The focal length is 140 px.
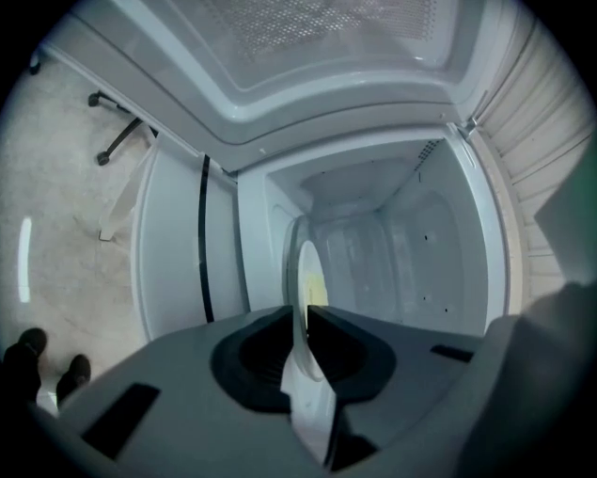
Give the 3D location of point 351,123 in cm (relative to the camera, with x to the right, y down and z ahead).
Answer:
(4.5, -10.0, 9.7)

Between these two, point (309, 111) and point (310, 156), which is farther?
point (310, 156)

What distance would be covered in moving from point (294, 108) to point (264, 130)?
30mm

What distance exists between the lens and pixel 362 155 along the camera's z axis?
126mm

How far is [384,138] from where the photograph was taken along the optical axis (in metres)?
0.106

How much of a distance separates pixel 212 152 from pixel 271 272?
12.7 centimetres

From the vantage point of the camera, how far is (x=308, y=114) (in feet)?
0.289

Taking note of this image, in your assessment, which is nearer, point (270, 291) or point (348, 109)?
point (348, 109)

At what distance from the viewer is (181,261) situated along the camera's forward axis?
0.100m

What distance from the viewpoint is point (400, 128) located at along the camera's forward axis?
100 mm

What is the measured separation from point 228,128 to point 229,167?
0.160 ft

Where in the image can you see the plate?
(305, 279)

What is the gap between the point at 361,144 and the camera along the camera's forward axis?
0.114 meters

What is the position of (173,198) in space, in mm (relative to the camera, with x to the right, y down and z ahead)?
(-111, -36, 99)

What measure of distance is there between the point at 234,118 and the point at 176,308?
0.155m

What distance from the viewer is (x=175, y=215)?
10.0cm

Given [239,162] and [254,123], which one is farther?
[239,162]

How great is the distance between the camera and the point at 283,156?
0.134 metres
